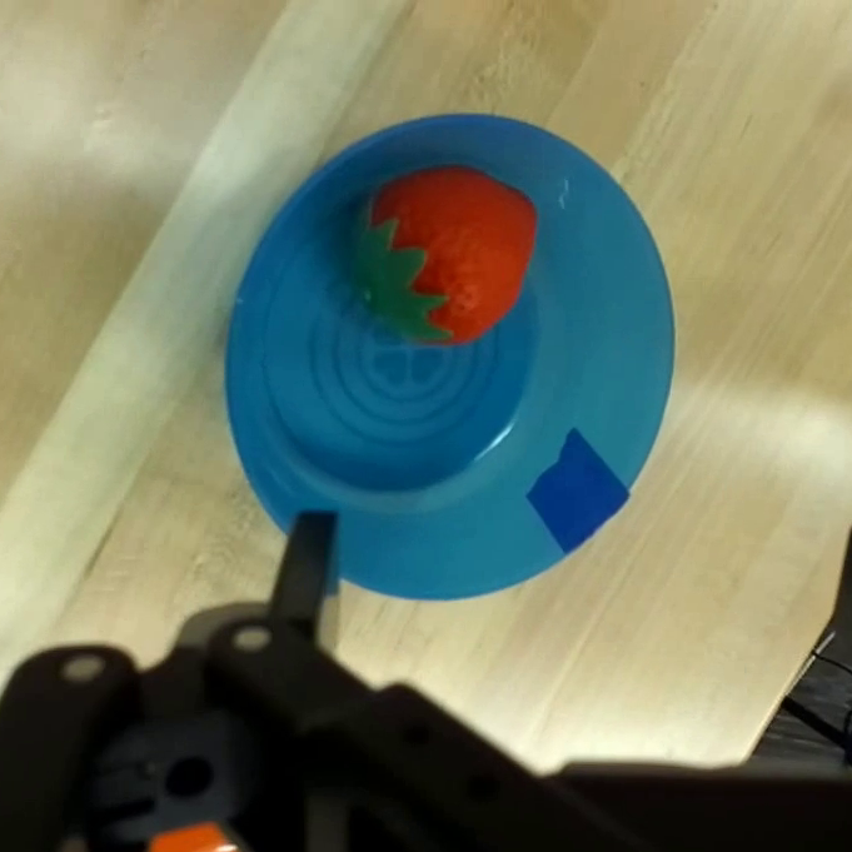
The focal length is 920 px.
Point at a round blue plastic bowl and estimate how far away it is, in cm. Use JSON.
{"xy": [606, 338], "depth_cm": 26.5}
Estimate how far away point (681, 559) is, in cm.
33.0
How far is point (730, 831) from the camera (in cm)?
8.6
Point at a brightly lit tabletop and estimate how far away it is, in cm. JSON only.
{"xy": [825, 431], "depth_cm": 34.0}
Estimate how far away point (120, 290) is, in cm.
24.0
